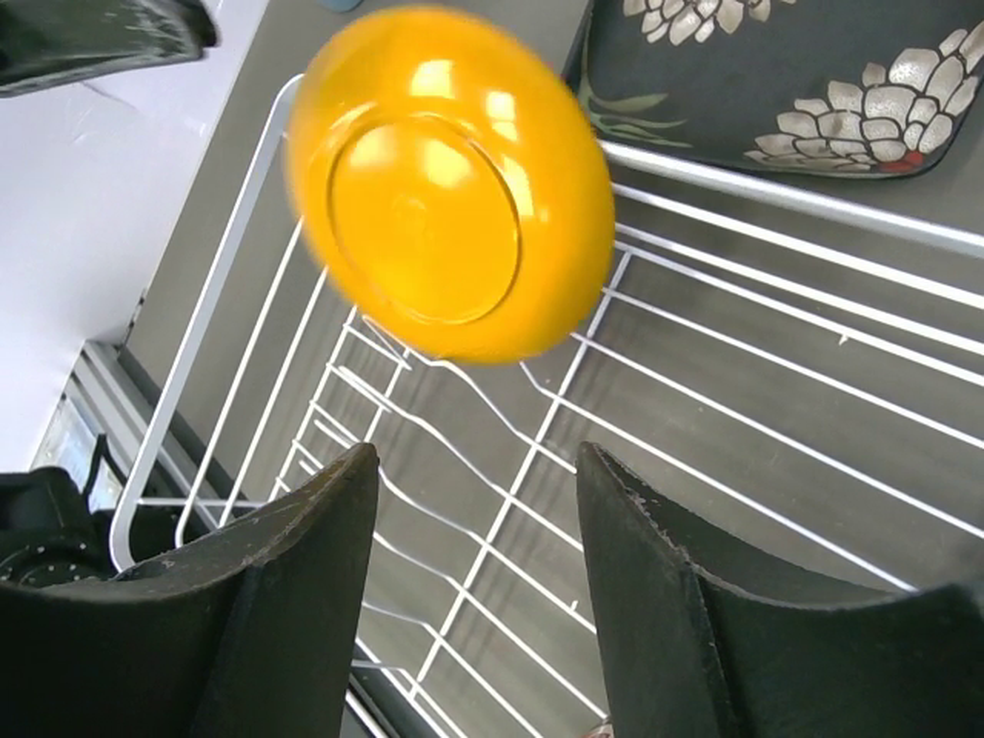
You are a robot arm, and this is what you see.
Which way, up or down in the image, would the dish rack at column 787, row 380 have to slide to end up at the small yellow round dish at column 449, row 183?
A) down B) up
B
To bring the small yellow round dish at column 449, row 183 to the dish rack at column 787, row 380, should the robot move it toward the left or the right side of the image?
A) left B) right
B
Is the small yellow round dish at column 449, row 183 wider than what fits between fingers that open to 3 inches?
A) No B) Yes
B
